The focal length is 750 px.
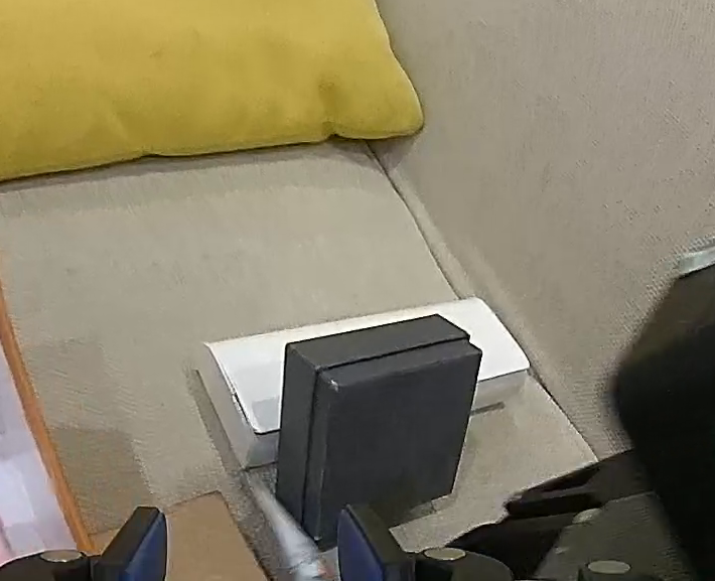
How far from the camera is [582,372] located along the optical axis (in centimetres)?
40.5

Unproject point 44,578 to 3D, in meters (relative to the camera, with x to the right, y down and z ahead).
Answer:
(-0.040, 0.038, 0.087)

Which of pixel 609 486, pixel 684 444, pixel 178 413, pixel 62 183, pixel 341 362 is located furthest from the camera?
pixel 62 183

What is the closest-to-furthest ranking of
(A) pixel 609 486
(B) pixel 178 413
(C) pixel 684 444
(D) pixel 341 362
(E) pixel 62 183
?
1. (C) pixel 684 444
2. (A) pixel 609 486
3. (D) pixel 341 362
4. (B) pixel 178 413
5. (E) pixel 62 183

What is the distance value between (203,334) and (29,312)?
86mm

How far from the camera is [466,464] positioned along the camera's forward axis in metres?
0.355

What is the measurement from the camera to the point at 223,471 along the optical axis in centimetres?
31.0

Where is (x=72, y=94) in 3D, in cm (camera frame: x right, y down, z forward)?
(-15.3, -11.0, 38.2)

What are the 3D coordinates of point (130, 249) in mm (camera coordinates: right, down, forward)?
(-119, -23, 385)

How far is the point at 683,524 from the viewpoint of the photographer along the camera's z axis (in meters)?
0.123

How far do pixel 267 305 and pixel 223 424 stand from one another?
85 millimetres

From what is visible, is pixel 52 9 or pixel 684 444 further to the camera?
pixel 52 9

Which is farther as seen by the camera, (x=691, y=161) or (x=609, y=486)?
(x=691, y=161)

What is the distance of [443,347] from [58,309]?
0.186 m

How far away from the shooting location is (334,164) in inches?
19.38

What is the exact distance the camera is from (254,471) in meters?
0.310

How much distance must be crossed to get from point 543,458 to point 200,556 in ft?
0.662

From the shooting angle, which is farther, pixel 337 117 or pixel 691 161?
pixel 337 117

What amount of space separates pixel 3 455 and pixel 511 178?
32.0 centimetres

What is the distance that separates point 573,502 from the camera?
21.5 cm

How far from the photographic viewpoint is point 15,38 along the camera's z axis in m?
0.360

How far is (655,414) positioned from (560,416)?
28.8 centimetres

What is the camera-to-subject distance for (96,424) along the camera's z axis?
30.6cm
